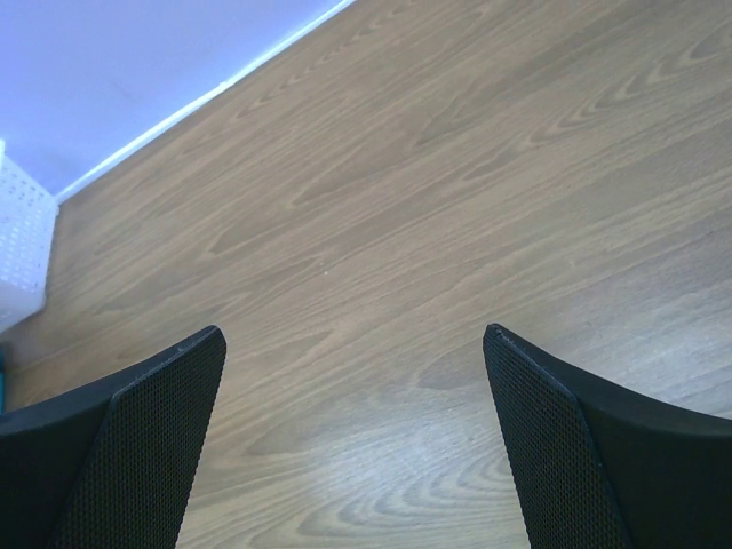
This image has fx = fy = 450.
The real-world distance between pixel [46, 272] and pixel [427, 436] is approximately 576 millimeters.
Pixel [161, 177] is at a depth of 572 millimeters.
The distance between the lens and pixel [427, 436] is 303 millimeters.
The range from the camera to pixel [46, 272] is 604 millimeters.
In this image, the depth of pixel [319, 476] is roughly 327 millimeters.
